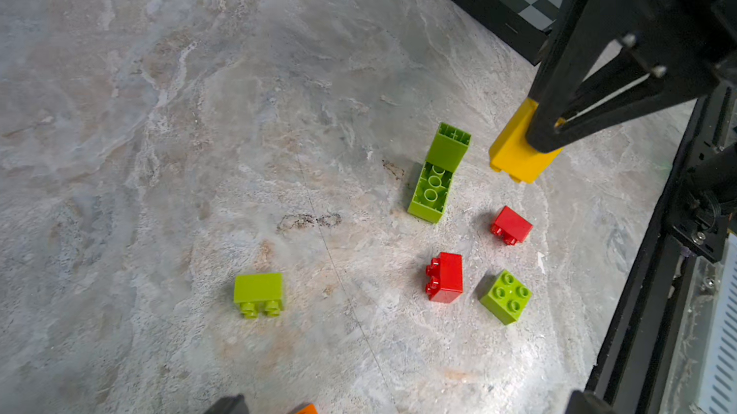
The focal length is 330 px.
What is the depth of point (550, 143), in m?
0.18
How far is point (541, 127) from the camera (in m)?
0.18
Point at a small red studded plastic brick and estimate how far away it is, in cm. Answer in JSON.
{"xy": [511, 226], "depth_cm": 31.5}
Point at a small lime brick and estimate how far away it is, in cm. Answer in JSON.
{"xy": [507, 296], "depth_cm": 29.0}
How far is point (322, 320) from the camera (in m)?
0.27
